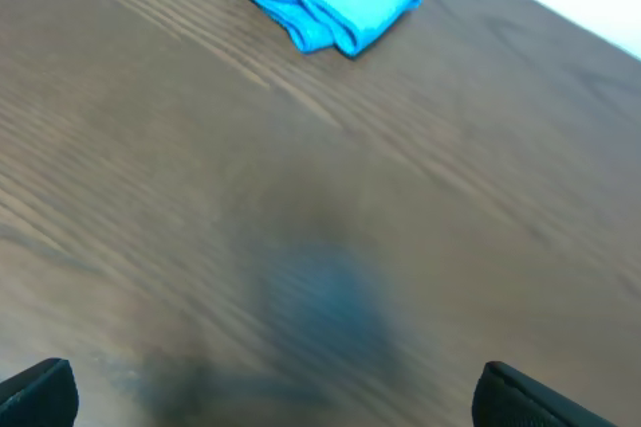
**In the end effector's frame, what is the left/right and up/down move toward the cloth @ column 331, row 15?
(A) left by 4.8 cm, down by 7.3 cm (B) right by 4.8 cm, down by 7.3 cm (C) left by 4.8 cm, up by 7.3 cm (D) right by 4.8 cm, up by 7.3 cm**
D

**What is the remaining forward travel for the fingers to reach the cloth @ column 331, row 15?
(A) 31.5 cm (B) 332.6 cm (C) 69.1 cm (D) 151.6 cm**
A

